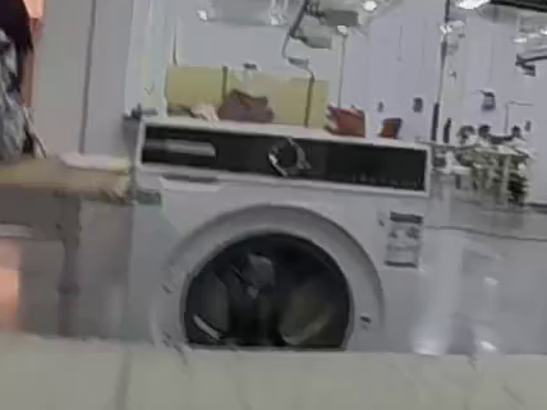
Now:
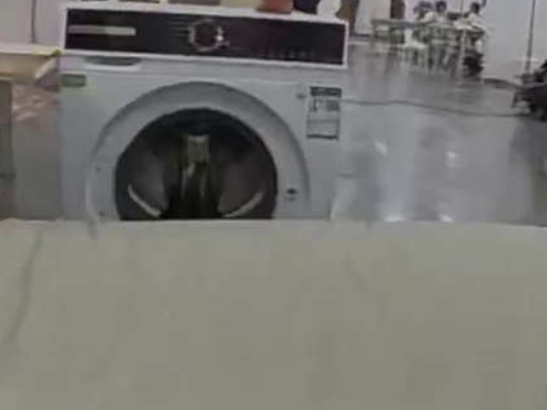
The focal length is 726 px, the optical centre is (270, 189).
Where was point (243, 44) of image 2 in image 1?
[323, 167]
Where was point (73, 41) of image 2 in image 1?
[149, 156]
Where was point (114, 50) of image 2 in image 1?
[192, 168]
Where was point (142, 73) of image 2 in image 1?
[220, 193]
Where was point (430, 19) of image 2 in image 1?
[472, 143]
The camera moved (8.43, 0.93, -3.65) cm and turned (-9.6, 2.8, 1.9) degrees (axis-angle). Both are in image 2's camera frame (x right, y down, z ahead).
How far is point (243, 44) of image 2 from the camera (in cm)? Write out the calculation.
In image 1: (323, 167)
Lens distortion: small
Without the rotation = (323, 167) rotated by (9.6, -2.8, -1.9) degrees = (285, 42)
Parallax in x = 285 - 243 = 42 px
Pixels from centre = 285 - 270 = 15 px
Depth = (focal length × move right - pixels from centre × move ahead) / parallax = (726 × 8.43 - 15 × (-3.65)) / 42 = (6120.18 - (-54.75)) / 42 = 6174.93 / 42 = 147.0 cm
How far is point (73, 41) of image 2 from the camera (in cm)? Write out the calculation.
In image 1: (149, 156)
Lens distortion: too large to triangulate
Estimated depth ≈ 141.3 cm
